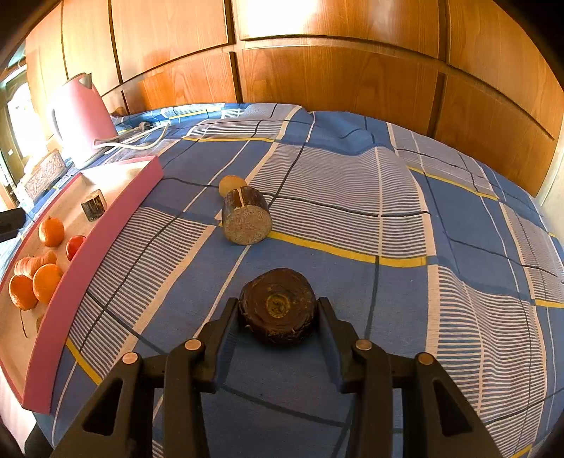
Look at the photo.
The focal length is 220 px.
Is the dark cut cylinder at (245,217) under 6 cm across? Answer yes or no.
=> Yes.
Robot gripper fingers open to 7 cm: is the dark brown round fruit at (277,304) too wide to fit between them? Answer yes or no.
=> No.
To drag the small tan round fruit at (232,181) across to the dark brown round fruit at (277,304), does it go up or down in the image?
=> Down.
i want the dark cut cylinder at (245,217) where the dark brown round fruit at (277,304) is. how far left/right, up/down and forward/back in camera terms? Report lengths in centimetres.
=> Right: 2.0 cm / down: 4.8 cm / back: 3.3 cm.
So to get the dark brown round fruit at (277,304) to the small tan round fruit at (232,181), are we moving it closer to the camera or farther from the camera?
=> Farther.
